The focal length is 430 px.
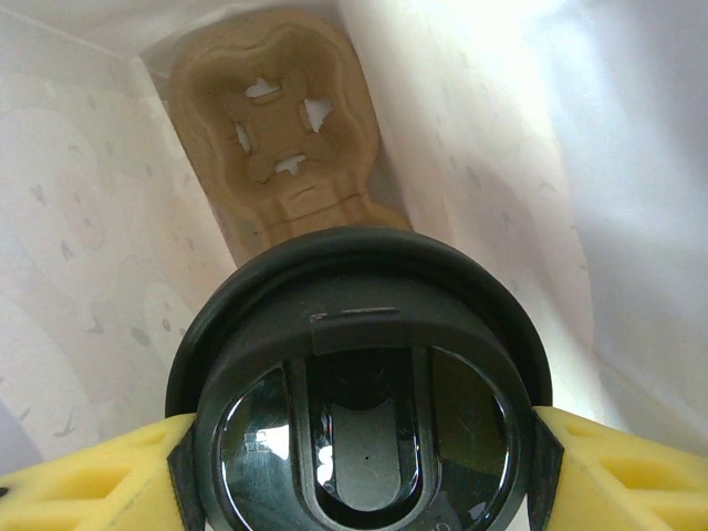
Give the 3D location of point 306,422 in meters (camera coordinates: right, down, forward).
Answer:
(-0.009, 0.029, 0.079)

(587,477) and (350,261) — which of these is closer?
(587,477)

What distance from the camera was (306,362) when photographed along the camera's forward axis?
0.08 metres

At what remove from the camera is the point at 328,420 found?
0.263ft

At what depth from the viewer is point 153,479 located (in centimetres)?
6.8

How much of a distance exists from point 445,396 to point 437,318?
17 millimetres

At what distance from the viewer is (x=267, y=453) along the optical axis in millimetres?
80

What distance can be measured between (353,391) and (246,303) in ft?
0.09

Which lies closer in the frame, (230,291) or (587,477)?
(587,477)

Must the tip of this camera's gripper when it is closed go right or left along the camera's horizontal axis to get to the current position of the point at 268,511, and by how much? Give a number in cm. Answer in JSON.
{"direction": "left", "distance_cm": 1.9}

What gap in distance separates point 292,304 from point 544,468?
0.06m

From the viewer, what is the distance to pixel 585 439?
76 mm

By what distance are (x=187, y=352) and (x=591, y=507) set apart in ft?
0.25

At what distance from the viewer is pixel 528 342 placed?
0.09 metres

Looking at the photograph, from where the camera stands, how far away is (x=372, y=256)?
0.09 m

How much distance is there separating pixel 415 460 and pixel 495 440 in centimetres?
1.6

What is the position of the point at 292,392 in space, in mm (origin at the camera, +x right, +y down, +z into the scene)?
(-12, 23, 78)

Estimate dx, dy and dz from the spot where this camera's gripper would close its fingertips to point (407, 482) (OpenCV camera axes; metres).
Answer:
(0.008, 0.005, -0.010)

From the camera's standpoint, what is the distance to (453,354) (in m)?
0.07

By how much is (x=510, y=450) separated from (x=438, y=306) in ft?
0.10

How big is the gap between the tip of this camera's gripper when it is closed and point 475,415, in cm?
2.5

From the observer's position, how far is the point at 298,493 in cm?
8.2

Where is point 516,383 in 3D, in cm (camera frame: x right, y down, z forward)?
(2.9, 2.1, 7.8)
